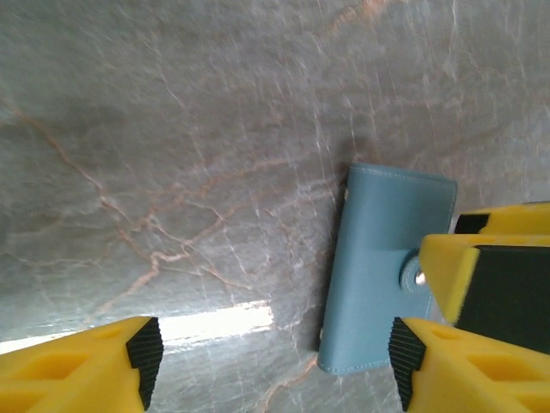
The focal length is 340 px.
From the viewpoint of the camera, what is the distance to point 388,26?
0.546 ft

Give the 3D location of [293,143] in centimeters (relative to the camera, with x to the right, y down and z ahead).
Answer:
(1.0, -2.9, 15.1)

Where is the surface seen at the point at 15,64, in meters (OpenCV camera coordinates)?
(-0.076, -0.042, 0.099)

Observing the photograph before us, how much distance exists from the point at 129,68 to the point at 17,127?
3.9cm

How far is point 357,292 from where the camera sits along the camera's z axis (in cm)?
16.4

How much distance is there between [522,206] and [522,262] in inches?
3.57

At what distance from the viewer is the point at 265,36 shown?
13.6 centimetres

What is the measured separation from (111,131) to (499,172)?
251mm

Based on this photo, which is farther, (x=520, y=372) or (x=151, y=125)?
(x=151, y=125)

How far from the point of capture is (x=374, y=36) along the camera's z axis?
163 millimetres

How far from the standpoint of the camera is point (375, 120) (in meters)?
0.17

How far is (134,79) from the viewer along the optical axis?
0.379ft

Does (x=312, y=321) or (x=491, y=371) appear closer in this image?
(x=491, y=371)

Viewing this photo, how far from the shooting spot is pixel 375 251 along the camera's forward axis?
0.535ft

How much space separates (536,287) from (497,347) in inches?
2.31

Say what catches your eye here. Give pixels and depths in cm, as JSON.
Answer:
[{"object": "bench", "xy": [172, 129], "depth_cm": 12.5}]

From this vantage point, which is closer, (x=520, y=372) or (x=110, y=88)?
(x=520, y=372)

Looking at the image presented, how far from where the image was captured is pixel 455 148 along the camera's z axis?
20.9 cm
